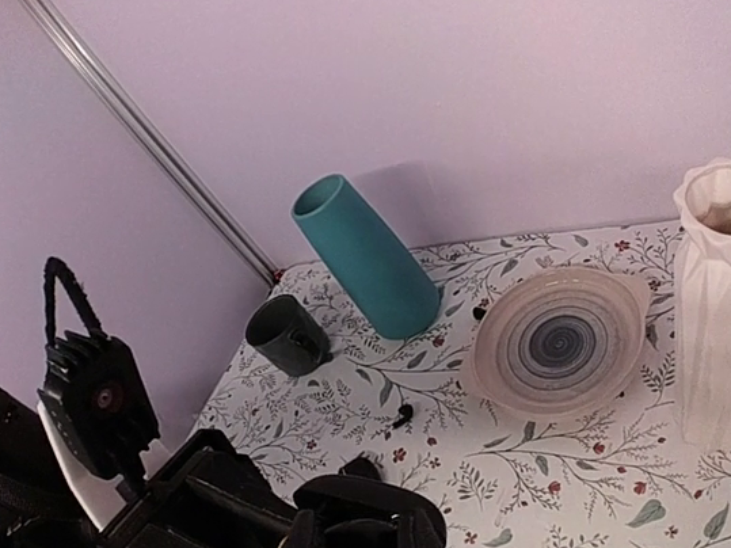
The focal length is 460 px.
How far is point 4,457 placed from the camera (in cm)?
16.6

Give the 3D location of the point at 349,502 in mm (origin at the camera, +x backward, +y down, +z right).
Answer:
(-132, 71, -5)

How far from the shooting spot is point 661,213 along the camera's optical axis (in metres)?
0.484

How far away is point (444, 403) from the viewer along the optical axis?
0.487 meters

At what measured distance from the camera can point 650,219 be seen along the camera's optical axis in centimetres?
49.6

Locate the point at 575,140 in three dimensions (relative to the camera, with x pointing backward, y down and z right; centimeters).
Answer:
(-47.0, -15.1, 23.6)

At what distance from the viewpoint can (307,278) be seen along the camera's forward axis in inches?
32.40

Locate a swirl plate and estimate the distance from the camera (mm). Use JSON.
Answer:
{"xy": [558, 345], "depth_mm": 448}

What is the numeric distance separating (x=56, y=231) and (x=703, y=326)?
30.74 inches

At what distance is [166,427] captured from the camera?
725 millimetres

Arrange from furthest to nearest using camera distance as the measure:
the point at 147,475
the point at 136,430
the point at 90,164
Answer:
the point at 90,164 > the point at 147,475 > the point at 136,430

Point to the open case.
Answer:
[368, 512]

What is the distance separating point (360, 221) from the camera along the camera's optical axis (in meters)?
0.495

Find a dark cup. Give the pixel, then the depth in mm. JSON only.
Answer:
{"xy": [286, 335], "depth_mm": 587}

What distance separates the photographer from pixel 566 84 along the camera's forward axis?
42.7cm

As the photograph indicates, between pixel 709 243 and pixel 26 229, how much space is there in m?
0.778

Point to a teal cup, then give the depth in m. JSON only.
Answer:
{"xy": [368, 257], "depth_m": 0.510}

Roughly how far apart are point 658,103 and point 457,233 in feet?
1.109

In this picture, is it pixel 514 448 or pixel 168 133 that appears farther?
pixel 168 133

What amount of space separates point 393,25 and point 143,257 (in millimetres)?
547

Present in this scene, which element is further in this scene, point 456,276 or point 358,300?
point 456,276
